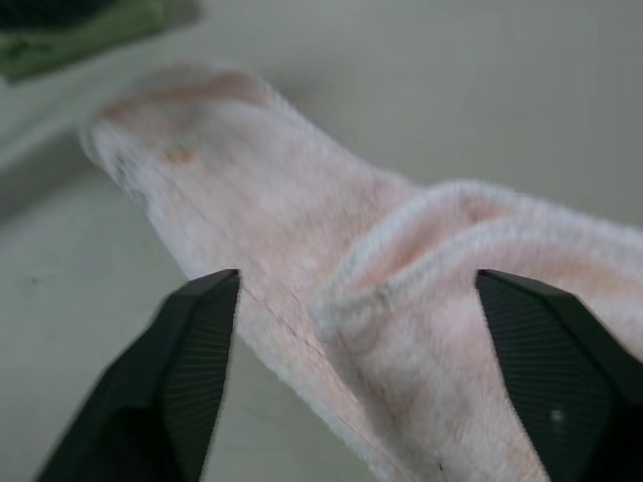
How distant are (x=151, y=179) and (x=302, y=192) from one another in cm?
8.7

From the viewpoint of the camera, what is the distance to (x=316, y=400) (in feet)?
0.442

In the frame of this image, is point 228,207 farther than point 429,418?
Yes

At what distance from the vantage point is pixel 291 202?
19.3 cm

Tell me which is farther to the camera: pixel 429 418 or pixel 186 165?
pixel 186 165

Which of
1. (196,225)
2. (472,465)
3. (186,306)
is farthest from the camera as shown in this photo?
(196,225)

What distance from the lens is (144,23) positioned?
35.6cm

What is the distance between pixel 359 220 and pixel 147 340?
0.414ft

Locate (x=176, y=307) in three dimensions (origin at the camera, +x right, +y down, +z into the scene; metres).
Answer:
(-0.026, 0.013, 0.074)

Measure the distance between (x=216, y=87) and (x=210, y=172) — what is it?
0.216ft

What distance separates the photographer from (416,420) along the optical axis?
121 mm

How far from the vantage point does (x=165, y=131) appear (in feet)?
0.767

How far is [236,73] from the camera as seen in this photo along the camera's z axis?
0.249 metres

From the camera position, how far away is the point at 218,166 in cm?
21.6

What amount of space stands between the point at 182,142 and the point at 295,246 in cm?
10.4

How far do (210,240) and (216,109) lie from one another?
9.3 cm

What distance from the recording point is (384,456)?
0.402 feet

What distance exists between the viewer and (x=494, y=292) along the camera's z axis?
3.75 inches

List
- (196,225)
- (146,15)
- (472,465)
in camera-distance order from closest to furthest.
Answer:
(472,465), (196,225), (146,15)

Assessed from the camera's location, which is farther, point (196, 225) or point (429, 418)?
point (196, 225)

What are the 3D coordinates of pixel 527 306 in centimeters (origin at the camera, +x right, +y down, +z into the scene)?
(4.3, 1.3, 8.0)

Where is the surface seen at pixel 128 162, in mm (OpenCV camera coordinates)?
(-107, -44, 223)

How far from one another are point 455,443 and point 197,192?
162mm
